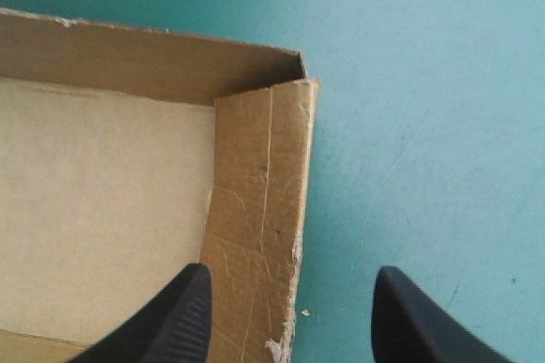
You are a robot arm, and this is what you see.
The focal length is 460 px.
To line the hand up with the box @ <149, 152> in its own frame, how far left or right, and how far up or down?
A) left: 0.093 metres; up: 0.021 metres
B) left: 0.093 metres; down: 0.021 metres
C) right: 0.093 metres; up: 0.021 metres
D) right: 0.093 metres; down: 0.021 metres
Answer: B
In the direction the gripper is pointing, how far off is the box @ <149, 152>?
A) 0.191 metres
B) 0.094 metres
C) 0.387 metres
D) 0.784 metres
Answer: A
